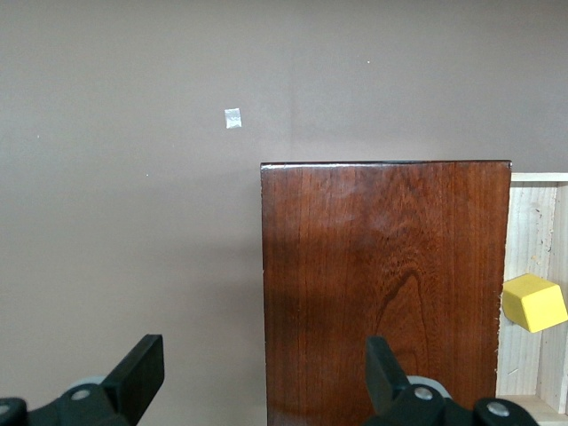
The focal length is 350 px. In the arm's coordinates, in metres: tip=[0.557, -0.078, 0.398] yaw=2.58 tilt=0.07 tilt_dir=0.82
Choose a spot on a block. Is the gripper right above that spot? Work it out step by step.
Block: pixel (533, 301)
Where the gripper would land: (279, 247)
Gap right in the picture ≈ 0.304 m
Gap up in the picture ≈ -0.085 m
Picture right, in the arm's axes = (cos(yaw), sin(yaw)) = (cos(2.58), sin(2.58)) = (-0.846, 0.533)
Picture up, in the arm's axes = (-sin(yaw), cos(yaw)) = (-0.533, -0.846)
Move = gap right × picture right + gap up × picture up = 0.304 × (-0.846, 0.533) + (-0.085) × (-0.533, -0.846) = (-0.212, 0.234) m
New position = tip + move = (0.557, -0.078) + (-0.212, 0.234) = (0.345, 0.156) m
Distance to move = √((-0.212)² + 0.234²) = 0.316 m
Lined up (within 0.02 m)? 0.316 ≥ 0.02, so no
